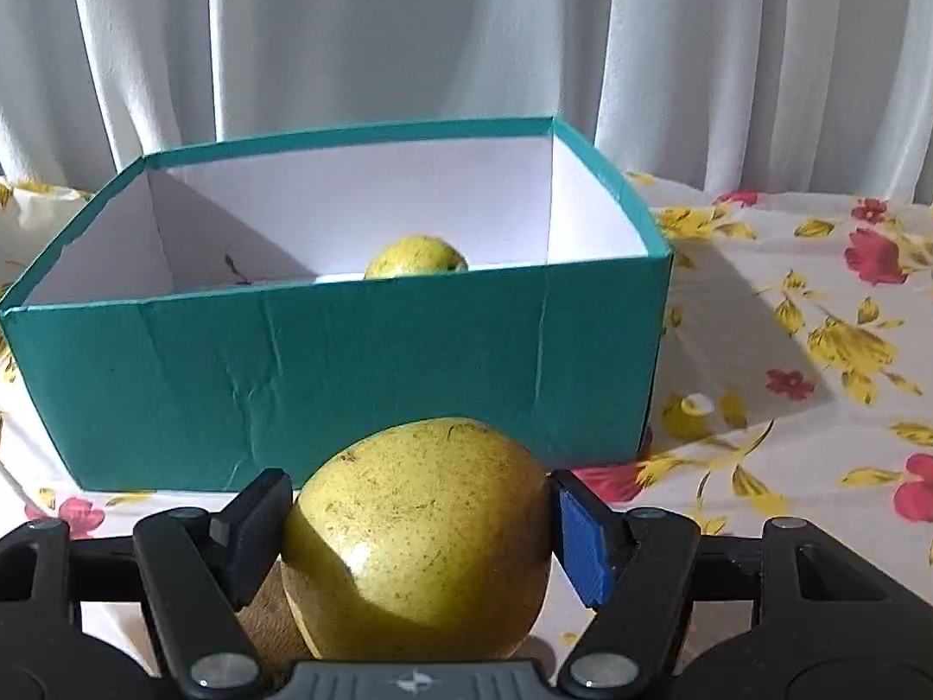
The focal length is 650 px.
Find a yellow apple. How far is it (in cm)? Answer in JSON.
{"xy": [417, 540], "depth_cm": 10.8}
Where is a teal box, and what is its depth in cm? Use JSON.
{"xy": [197, 334], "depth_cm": 23.8}
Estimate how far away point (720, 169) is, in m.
0.555
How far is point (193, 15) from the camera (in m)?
0.482
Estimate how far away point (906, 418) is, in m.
0.290
